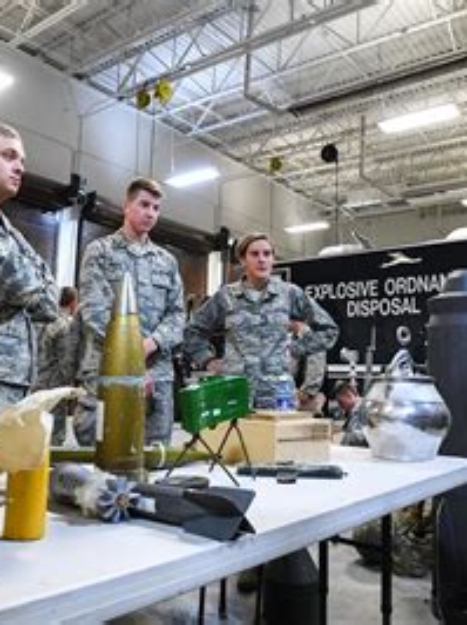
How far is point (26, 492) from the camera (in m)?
0.701
